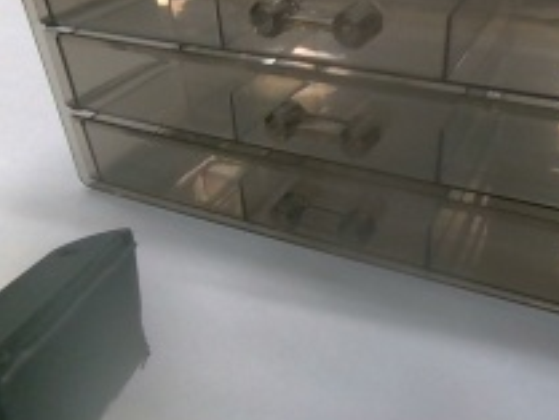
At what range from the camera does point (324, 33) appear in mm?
162

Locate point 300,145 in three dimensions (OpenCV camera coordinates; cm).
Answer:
(0.7, -2.1, 18.9)

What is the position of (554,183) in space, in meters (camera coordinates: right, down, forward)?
(0.076, -0.007, 0.153)

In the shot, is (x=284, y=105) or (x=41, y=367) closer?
(x=41, y=367)

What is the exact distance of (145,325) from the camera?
7.50 inches

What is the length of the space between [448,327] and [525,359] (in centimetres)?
2.5

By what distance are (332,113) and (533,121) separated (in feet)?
0.193

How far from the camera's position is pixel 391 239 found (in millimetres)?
191

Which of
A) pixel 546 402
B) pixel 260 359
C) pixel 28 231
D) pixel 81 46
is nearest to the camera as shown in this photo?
pixel 546 402

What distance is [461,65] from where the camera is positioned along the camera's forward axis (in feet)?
0.492

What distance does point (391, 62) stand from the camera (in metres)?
0.159

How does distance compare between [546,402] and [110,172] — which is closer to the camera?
[546,402]

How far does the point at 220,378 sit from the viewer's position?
0.557 ft

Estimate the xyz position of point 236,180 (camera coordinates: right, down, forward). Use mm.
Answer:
(-15, -11, 213)

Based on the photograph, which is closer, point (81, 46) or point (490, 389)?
point (490, 389)

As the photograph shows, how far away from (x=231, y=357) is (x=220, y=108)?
0.081 metres

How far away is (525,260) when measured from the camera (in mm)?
171

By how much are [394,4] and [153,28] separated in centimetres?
8.3

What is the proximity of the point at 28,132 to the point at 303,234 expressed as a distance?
0.170 meters

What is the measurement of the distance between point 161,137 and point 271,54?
0.062 metres

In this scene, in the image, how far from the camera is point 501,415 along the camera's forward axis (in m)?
0.149

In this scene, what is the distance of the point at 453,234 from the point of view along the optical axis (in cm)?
17.9

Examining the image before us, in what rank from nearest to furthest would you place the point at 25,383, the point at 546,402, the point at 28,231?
the point at 25,383 < the point at 546,402 < the point at 28,231
